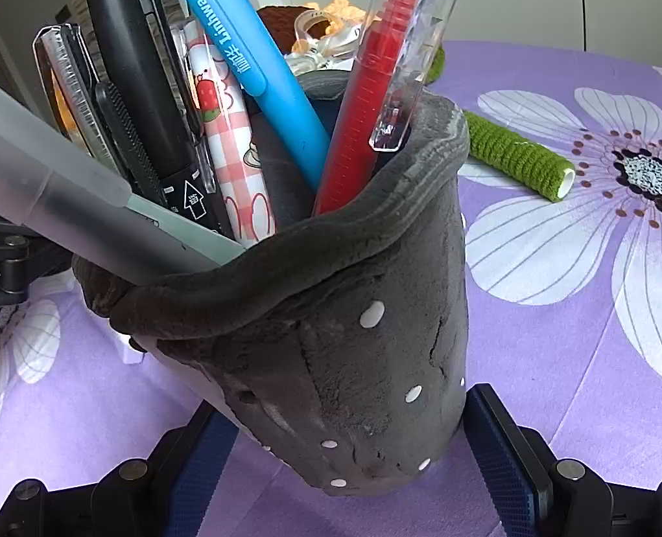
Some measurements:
How far does pixel (482, 370) lie from the point of view of this shot in millimeters? 128 mm
depth from camera for pixel (589, 44)
Measure in millimeters. 425 mm
How much further away from here is pixel (657, 119) than pixel (288, 203) in millimeters? 114 mm
What is the depth value of pixel (437, 308) in millimeters? 63 mm
Between pixel (589, 44) and pixel (437, 308), what's the distance in millimeters? 607 mm
Q: distance between pixel (288, 203) and pixel (657, 119) in millimeters? 277 mm
Report the depth value at pixel (516, 111). Measure in millimeters. 239 mm
Range to pixel (433, 394) in millimeters? 79 mm
